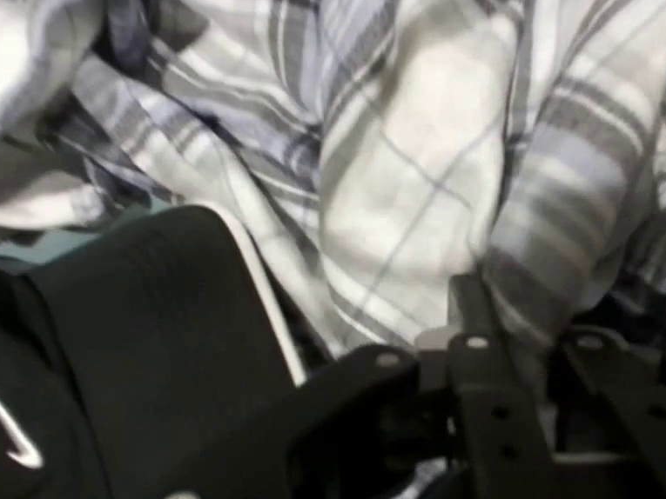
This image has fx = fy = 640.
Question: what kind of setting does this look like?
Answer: it's a close-up of a messy pile of items, with little of the surroundings visible.

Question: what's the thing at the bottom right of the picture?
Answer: a black robot gripper

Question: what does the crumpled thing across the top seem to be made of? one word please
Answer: fabric

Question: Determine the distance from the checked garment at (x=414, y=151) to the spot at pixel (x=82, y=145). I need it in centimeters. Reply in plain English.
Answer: Straight-line distance, the checked garment at (x=414, y=151) to the spot at pixel (x=82, y=145): 14.4 centimeters.

